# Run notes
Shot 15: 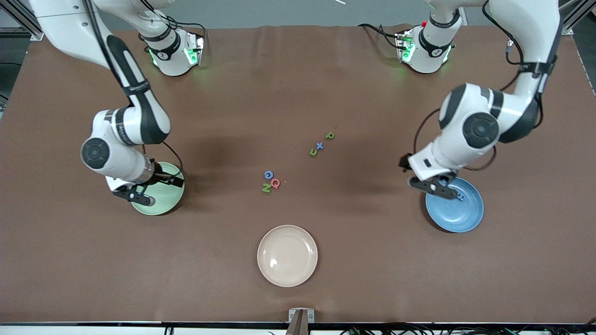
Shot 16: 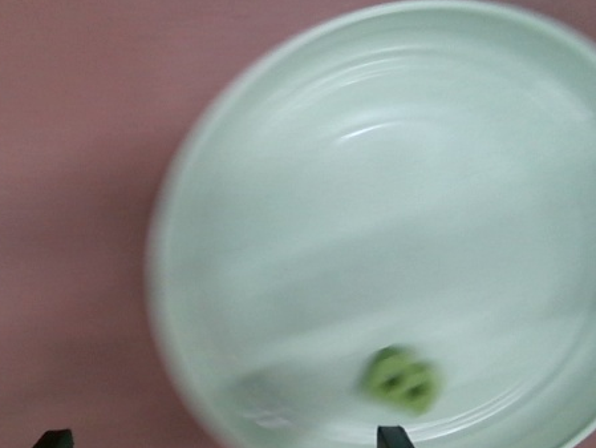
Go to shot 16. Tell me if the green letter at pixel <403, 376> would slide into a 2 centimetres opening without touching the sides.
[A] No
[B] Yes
A
